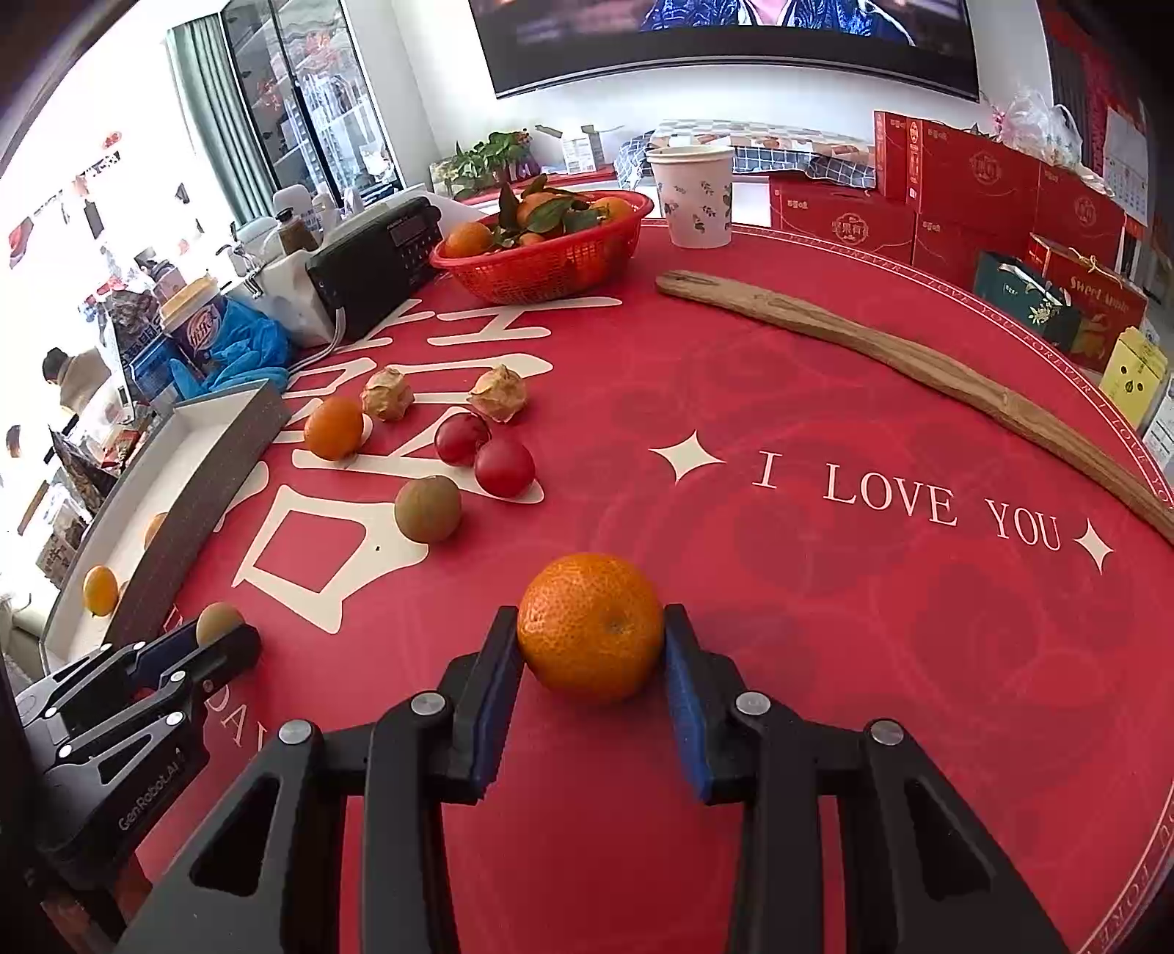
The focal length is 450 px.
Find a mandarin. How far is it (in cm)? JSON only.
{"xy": [591, 628], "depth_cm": 9.9}
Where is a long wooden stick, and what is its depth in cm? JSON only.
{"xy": [918, 368], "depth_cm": 17.2}
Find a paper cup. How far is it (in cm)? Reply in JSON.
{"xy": [694, 195], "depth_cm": 28.3}
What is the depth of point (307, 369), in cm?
33.5
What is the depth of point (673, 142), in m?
1.096
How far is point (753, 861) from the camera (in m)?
0.042
